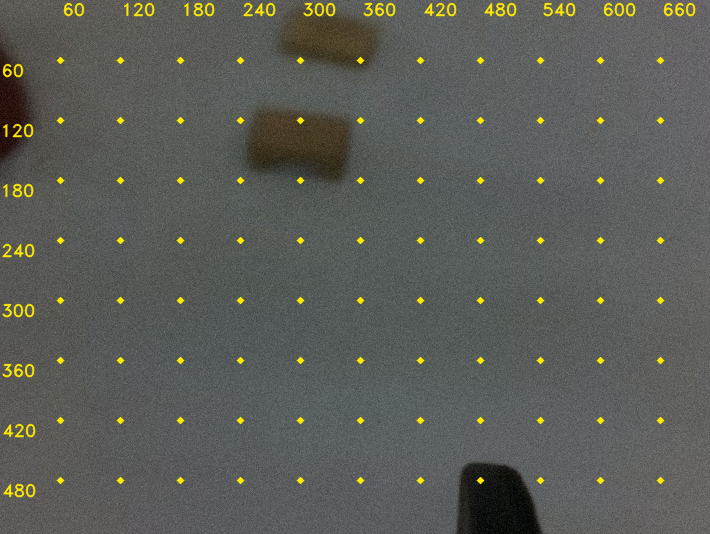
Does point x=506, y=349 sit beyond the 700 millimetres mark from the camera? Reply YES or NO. NO
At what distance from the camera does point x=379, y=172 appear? Maybe 574 millimetres.
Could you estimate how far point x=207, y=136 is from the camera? Depth: 583 millimetres.
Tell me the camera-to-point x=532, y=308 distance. Depth: 532 millimetres.
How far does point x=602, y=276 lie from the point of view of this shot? I'd say 543 millimetres.
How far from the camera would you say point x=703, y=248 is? It's roughly 553 millimetres from the lens.
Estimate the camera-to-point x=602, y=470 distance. 487 millimetres, roughly.
